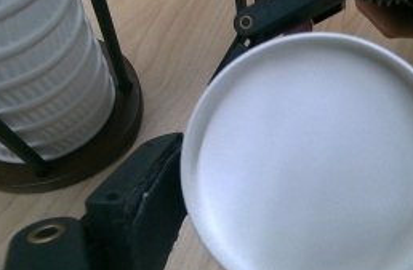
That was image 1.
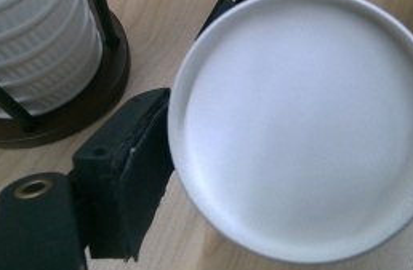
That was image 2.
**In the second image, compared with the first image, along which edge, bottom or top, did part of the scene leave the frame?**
top

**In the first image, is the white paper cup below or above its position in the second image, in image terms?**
below

